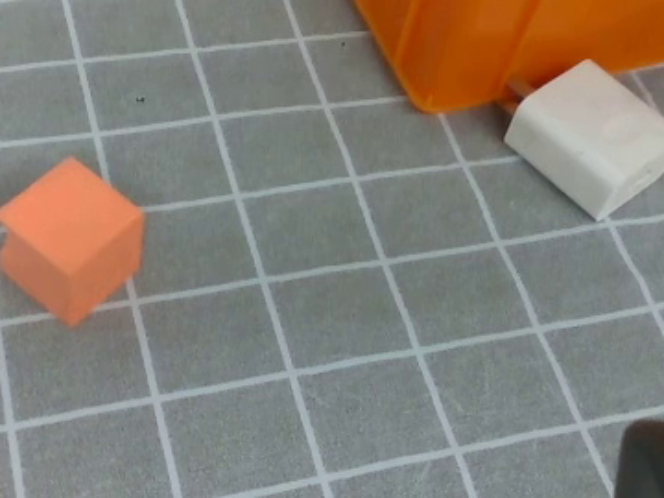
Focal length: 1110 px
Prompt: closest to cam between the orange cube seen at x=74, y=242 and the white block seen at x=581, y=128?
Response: orange cube

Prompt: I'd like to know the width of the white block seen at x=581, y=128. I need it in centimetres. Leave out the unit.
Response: 6.0

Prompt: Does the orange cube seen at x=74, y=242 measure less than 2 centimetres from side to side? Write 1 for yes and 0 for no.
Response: 0

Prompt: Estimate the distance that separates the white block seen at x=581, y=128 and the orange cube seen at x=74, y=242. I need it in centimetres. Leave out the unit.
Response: 21.1

